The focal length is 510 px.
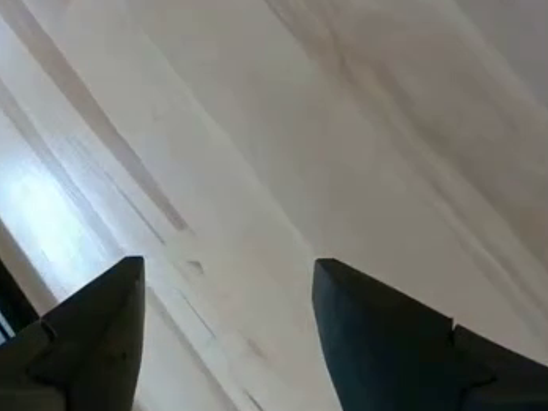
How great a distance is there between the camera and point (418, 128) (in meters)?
0.175

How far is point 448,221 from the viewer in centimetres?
18.0

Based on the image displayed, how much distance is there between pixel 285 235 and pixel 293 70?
0.212 feet

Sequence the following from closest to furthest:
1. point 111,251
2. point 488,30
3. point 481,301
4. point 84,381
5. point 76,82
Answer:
1. point 84,381
2. point 488,30
3. point 481,301
4. point 76,82
5. point 111,251

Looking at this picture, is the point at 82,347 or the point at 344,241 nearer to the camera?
the point at 82,347

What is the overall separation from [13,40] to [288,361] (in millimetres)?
203

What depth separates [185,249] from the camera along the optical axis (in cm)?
23.2

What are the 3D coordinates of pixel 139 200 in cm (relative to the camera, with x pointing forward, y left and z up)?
(23.5, 6.4, 0.2)

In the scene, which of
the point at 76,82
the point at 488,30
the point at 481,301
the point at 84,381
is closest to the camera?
the point at 84,381

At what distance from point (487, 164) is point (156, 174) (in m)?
0.131

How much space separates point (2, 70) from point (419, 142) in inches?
8.14

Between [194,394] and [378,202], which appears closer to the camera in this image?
[378,202]

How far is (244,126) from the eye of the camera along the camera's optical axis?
20.0 cm

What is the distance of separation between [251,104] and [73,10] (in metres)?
0.096

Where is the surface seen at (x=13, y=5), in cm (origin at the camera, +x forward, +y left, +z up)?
(22.9, 12.6, 9.7)

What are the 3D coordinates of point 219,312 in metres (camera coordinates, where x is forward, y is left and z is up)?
(0.236, 0.026, -0.049)

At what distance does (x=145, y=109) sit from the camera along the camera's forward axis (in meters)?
0.217

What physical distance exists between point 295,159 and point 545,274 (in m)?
0.089

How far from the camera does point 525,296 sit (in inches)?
7.03

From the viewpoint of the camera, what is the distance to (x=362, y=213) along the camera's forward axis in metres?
0.192

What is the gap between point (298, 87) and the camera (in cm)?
18.6

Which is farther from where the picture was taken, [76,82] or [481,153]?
[76,82]

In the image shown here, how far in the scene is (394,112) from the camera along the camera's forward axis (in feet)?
0.577
